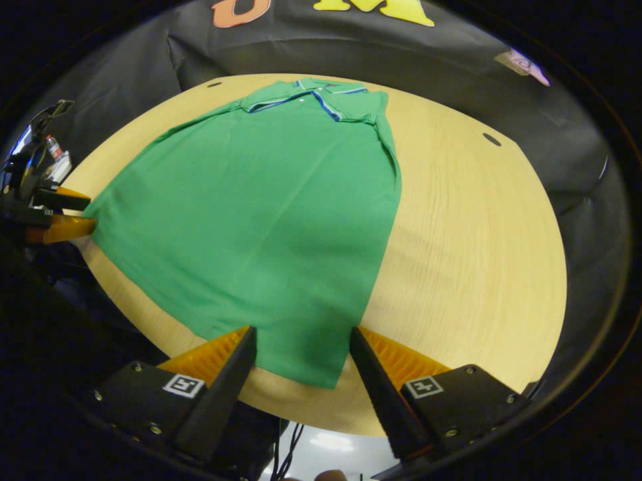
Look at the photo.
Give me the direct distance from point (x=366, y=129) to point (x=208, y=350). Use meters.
0.341 m.
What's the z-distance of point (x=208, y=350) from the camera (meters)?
0.094 m.
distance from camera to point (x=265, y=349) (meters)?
0.126 m.
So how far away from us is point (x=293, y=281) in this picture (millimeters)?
152 mm.
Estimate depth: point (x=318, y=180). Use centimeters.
20.8 cm.
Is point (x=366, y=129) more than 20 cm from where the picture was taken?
Yes.
